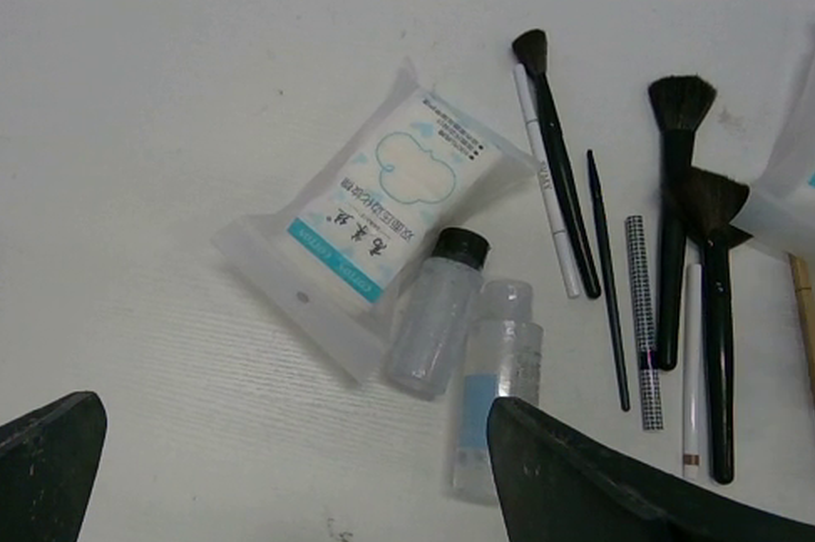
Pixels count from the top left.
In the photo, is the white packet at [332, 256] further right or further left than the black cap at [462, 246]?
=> left
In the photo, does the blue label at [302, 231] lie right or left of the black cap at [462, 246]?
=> left
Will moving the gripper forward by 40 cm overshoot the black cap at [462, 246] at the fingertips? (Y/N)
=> Y.
